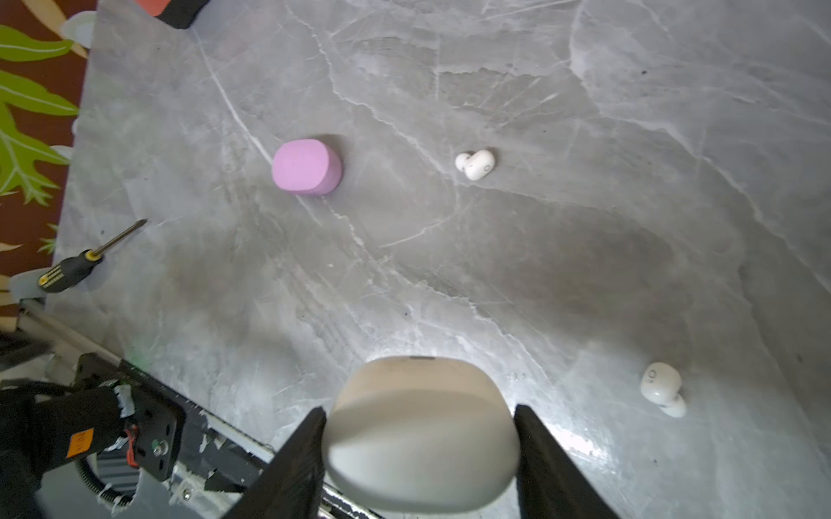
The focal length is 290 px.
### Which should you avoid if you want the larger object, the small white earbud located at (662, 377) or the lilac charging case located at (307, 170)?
the small white earbud

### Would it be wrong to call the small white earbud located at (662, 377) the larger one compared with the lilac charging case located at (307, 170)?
yes

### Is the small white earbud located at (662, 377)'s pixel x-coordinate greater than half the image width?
yes

